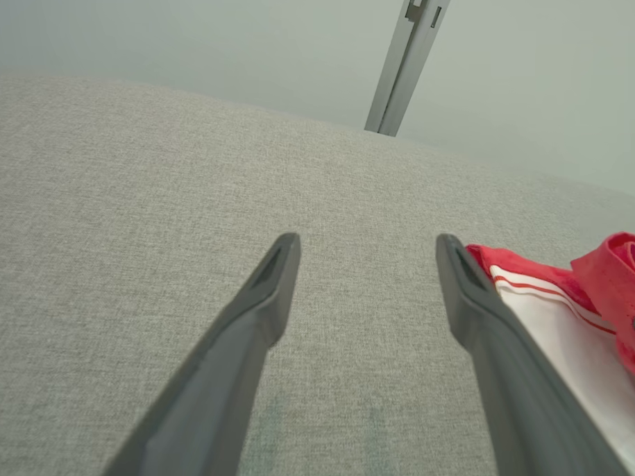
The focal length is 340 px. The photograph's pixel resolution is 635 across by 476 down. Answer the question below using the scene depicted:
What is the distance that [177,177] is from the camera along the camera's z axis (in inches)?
10.12

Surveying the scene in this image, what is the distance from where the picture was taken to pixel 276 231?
23.6 centimetres

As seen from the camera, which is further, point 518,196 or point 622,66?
point 622,66

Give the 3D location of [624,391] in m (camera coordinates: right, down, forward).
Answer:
(0.182, 0.093, 0.177)

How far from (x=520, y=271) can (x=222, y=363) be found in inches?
8.03

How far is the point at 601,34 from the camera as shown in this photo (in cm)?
58.6

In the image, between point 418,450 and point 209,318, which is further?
point 209,318

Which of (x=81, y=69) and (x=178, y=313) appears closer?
(x=178, y=313)

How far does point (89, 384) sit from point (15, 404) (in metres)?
0.026

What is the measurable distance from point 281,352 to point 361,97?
23.69 inches

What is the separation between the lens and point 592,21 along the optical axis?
570mm

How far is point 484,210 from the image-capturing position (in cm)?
31.0

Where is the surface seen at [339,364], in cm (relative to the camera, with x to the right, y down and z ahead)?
(1.3, 6.6, 17.9)

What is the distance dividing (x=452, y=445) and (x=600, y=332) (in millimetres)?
126

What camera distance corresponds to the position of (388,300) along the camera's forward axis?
0.696ft

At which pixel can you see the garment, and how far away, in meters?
(610, 278), 0.165 meters

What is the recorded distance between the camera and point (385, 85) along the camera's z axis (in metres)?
0.648

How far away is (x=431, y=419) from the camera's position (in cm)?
16.7
